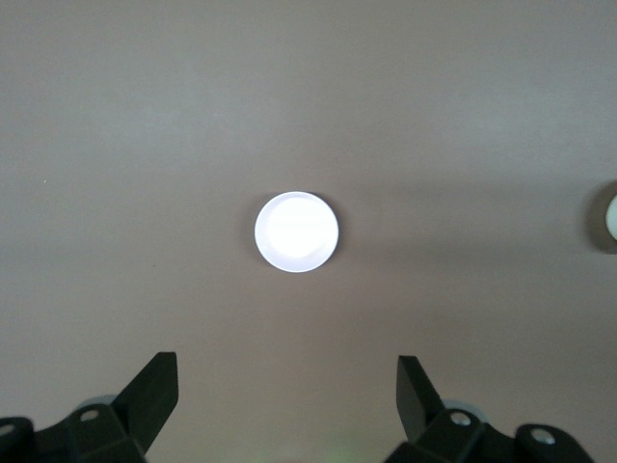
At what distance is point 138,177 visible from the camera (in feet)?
1.87

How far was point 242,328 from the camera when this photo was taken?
0.62 meters

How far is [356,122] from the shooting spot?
55.0 centimetres

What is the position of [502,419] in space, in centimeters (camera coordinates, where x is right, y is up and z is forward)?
(33.1, -31.7, 64.1)

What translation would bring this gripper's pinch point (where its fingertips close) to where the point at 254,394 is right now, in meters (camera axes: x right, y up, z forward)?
(-0.087, -0.212, 0.477)

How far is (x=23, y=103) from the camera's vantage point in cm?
54.9

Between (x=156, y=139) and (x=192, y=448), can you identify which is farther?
(x=192, y=448)

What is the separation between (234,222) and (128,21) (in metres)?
0.32

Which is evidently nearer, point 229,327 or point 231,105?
point 231,105

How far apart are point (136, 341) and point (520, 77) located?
72.7 cm

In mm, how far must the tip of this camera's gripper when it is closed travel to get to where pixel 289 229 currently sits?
424

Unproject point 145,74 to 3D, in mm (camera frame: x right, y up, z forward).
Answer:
(-242, 234, 539)

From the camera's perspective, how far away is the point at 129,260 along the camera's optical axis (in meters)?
0.60

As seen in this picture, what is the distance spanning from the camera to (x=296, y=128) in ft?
1.81

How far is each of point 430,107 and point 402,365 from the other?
489mm

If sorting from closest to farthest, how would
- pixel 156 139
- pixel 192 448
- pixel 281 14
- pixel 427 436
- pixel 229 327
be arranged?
pixel 427 436, pixel 281 14, pixel 156 139, pixel 229 327, pixel 192 448

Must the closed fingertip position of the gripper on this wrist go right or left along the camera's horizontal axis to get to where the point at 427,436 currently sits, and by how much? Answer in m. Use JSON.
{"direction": "right", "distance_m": 0.041}

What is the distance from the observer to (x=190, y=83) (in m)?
0.54

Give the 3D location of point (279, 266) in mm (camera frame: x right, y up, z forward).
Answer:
(-49, -47, 570)

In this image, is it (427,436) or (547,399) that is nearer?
(427,436)

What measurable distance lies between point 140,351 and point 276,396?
243 mm

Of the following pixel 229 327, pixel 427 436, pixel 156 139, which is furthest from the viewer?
pixel 229 327

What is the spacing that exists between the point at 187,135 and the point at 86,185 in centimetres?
17.9

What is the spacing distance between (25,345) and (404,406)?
0.72 m

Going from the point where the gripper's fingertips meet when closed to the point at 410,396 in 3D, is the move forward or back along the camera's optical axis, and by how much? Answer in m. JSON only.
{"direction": "back", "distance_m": 0.034}

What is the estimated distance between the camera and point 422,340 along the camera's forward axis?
0.62 m

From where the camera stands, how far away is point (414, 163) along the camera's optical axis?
56.1 centimetres
